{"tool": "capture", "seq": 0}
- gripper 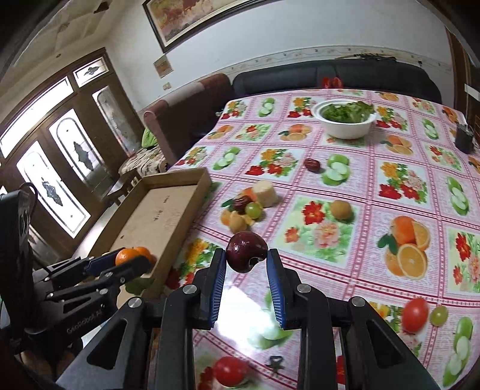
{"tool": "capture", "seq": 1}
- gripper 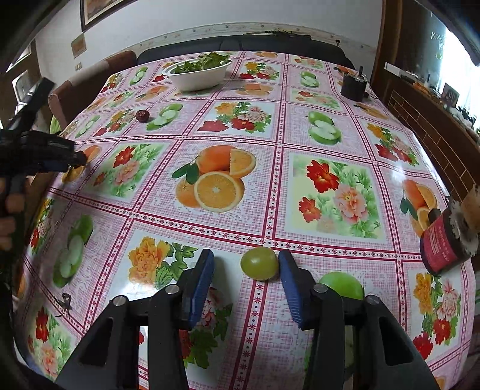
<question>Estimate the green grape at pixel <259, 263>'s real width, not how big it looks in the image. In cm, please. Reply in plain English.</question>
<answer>About 2.4 cm.</answer>
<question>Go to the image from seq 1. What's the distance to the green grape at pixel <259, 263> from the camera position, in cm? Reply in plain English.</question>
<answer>Roughly 10.9 cm.</answer>
